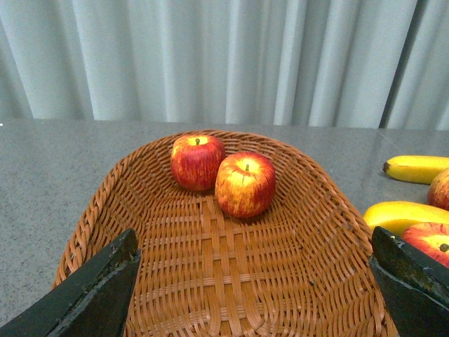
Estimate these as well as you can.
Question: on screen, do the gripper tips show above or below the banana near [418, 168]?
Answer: below

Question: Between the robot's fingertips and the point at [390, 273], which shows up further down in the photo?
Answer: the point at [390, 273]

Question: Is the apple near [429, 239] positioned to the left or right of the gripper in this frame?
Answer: right

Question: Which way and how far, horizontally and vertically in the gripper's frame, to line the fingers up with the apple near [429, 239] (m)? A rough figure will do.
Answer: 0.18 m to the right; 0.11 m down

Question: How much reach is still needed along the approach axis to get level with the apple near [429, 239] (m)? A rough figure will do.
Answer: 0.12 m

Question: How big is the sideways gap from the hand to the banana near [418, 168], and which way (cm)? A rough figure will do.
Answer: 28 cm to the right

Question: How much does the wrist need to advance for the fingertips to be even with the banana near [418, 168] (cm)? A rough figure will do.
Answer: 28 cm

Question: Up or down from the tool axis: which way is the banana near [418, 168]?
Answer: down

